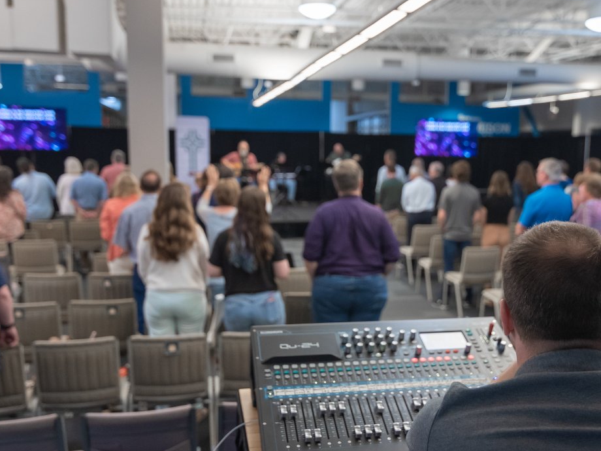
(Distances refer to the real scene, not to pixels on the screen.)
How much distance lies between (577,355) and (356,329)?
828mm

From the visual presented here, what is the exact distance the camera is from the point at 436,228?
7.60 m

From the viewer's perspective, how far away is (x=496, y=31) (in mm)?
10593

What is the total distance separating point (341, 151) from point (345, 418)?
37.5ft

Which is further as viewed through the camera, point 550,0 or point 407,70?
point 407,70

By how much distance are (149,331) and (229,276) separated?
0.63 m

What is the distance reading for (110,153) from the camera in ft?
52.1

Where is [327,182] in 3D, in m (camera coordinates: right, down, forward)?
(0.67, -1.03, 15.01)

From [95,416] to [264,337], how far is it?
91 centimetres

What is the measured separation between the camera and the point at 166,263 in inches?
145

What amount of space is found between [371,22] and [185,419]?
415cm

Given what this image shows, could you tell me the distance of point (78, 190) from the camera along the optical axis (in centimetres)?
800

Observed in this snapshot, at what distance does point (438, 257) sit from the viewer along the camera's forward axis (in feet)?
22.8

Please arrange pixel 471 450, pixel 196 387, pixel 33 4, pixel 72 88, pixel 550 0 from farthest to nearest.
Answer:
1. pixel 72 88
2. pixel 550 0
3. pixel 33 4
4. pixel 196 387
5. pixel 471 450

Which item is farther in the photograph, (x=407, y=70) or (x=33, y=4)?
(x=407, y=70)

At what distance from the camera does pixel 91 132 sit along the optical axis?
1566cm

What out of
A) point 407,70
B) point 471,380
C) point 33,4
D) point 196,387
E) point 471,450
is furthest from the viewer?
point 407,70

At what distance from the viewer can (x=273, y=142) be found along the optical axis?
16.1 m

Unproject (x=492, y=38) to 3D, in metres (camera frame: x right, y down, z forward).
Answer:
(3.98, -3.88, 12.71)

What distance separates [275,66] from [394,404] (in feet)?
35.6

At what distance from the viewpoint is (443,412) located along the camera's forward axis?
3.33ft

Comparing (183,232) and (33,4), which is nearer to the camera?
(183,232)

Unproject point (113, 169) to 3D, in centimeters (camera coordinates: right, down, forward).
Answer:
(-245, -74, 867)
